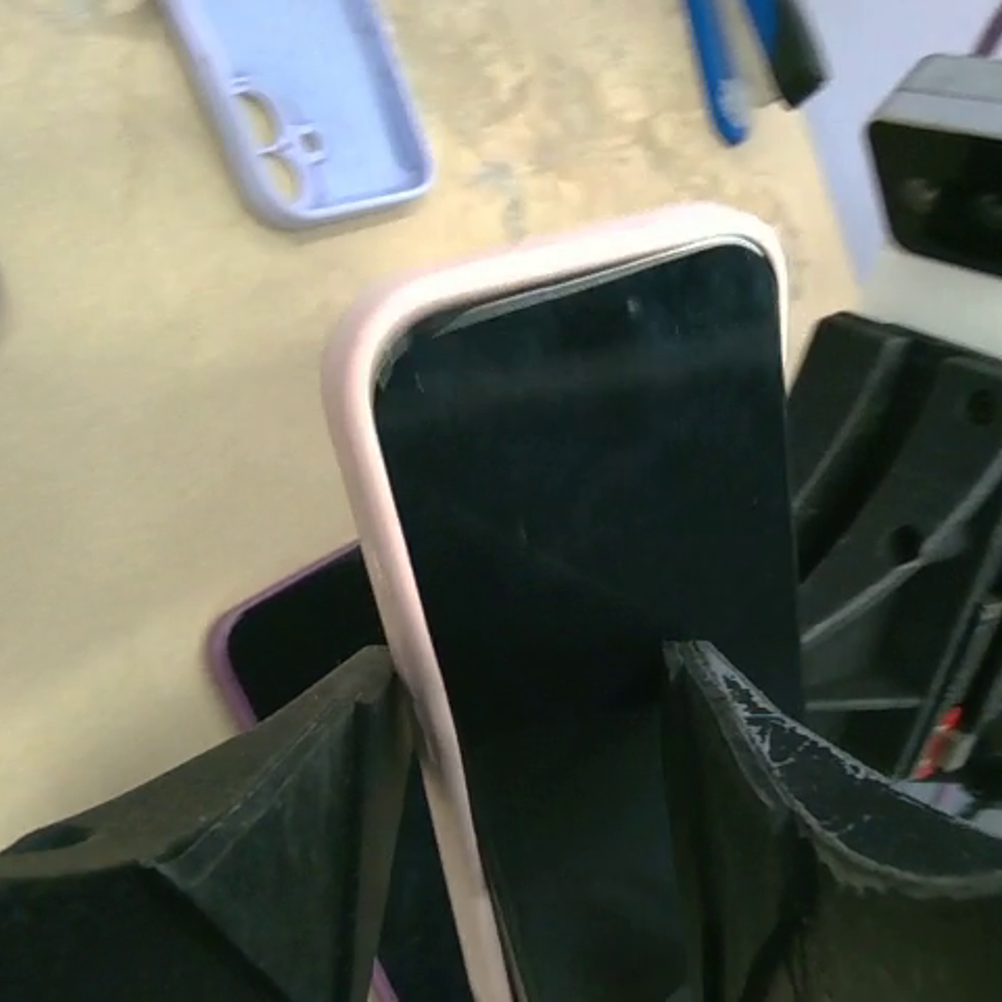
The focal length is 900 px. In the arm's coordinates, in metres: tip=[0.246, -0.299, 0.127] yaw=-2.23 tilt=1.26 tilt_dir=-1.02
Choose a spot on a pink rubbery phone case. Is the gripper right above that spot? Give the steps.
Pink rubbery phone case: at (552, 259)
Spot straight below the gripper: (190, 691)
Offset right in the image: about -0.030 m, after correcting for the viewing angle (in raw pixels, the point is right of the landing spot)
Offset up in the image: about 0.049 m
Image right, in the arm's axes = (cos(yaw), sin(yaw)) = (cos(-2.23), sin(-2.23)) = (-0.612, -0.790)
Image up, in the arm's axes = (-sin(yaw), cos(yaw)) = (0.790, -0.612)
Move = offset right * image right + offset up * image up = -0.030 * (-0.612, -0.790) + 0.049 * (0.790, -0.612) = (0.057, -0.006) m
Goal = tip + move = (0.246, -0.299) + (0.057, -0.006) = (0.303, -0.305) m
Distance to move = sqrt(0.057^2 + (-0.006)^2) = 0.057 m
Lined up (within 0.02 m)? 0.057 >= 0.02, so no
